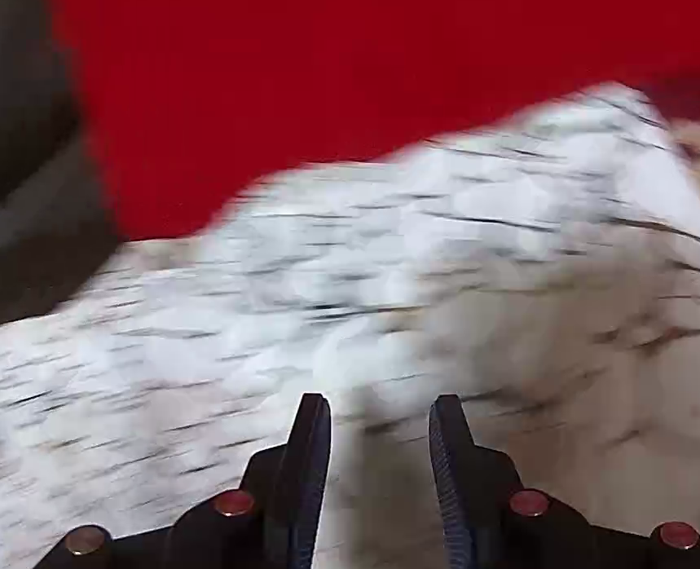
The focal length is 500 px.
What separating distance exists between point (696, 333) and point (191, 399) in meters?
0.224

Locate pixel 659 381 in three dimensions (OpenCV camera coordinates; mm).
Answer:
(97, 32, 134)

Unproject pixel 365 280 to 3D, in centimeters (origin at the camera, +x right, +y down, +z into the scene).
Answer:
(0.7, -0.2, 21.6)

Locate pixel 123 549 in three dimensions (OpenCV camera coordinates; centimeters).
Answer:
(-4.2, 4.9, 7.6)

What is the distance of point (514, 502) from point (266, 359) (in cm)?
16.0

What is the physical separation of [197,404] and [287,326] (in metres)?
0.063

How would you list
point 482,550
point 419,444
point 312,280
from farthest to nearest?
point 312,280 > point 419,444 > point 482,550

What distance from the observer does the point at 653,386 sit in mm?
134

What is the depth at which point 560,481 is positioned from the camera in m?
0.132

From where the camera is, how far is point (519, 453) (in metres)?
0.144

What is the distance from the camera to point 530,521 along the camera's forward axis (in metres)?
0.076

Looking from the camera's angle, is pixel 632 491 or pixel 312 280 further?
pixel 312 280

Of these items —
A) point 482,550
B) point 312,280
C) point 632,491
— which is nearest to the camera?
point 482,550

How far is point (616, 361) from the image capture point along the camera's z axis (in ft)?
0.469

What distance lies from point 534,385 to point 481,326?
3.1 centimetres

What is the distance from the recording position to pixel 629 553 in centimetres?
6.8

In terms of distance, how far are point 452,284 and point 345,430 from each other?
0.070 meters

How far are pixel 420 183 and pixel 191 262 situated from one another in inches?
5.74

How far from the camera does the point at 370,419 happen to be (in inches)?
7.26

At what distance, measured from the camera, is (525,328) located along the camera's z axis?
166 mm

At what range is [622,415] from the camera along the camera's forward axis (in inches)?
5.26

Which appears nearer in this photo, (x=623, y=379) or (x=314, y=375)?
(x=623, y=379)

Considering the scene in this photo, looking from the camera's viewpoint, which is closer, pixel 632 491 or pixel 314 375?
pixel 632 491
